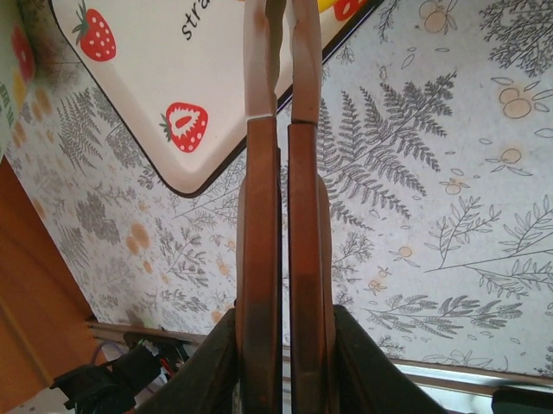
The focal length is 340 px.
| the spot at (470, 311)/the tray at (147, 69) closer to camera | The spot at (470, 311) |
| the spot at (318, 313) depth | 7.4 centimeters |
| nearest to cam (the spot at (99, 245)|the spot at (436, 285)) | The spot at (436, 285) |
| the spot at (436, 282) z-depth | 22.7 centimeters |
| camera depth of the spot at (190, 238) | 38.6 centimeters |
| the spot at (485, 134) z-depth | 17.7 centimeters |
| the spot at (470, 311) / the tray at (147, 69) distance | 33.0 centimeters |
